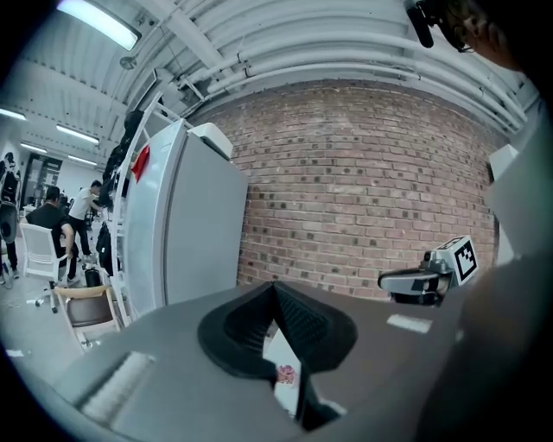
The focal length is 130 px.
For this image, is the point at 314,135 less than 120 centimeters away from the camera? Yep.
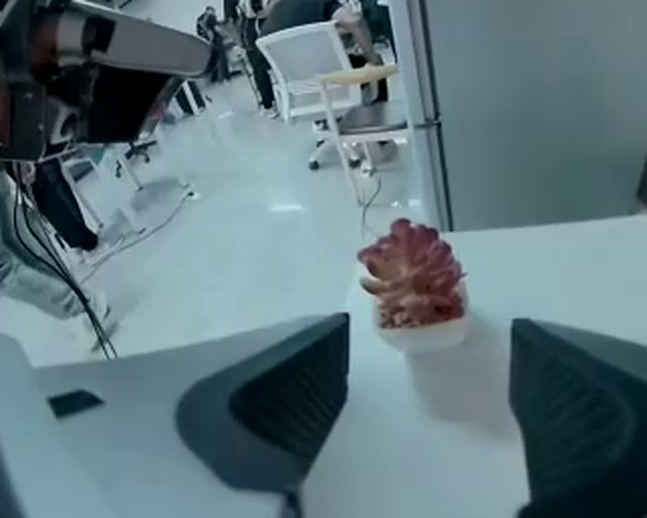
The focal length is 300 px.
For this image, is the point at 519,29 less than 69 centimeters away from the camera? Yep.
